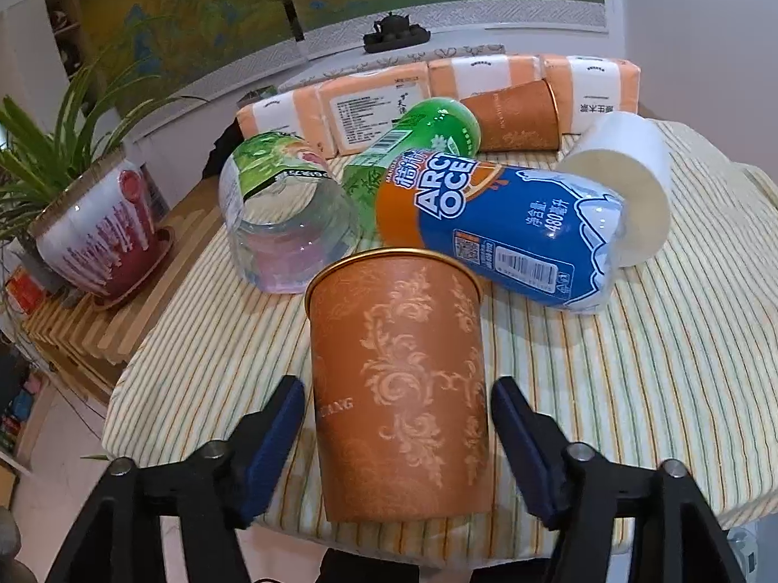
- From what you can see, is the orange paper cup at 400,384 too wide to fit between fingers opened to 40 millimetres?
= yep
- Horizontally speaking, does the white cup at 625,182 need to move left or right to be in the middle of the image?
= left
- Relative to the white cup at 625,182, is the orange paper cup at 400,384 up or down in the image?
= down
